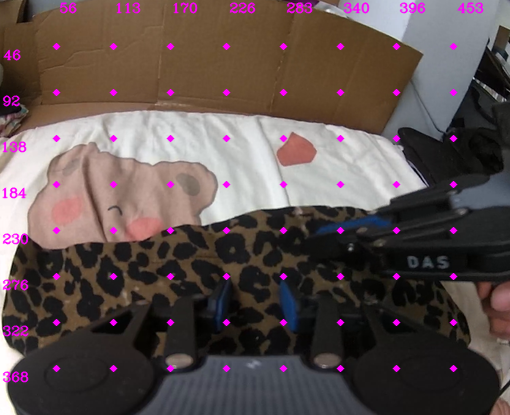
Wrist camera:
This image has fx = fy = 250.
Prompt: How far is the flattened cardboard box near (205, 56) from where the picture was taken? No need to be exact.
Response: 359 millimeters.

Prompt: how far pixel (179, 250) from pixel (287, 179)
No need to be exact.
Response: 157 millimeters.

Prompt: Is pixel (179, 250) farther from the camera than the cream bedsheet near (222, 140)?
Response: No.

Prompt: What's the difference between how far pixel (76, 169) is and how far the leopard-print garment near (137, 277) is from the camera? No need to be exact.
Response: 73 millimeters.

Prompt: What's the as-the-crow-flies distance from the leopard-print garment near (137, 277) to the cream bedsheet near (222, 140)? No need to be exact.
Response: 209 millimeters.

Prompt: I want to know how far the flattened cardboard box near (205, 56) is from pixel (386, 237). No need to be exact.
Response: 388 millimeters.

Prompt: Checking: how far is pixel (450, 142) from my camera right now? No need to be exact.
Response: 438 millimeters.

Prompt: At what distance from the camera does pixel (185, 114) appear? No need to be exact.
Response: 345 millimeters.

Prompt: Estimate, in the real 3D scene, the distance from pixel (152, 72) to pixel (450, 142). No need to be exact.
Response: 631 millimeters.

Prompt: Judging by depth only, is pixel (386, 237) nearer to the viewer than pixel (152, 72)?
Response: Yes.

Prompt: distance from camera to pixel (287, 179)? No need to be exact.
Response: 276 millimeters.

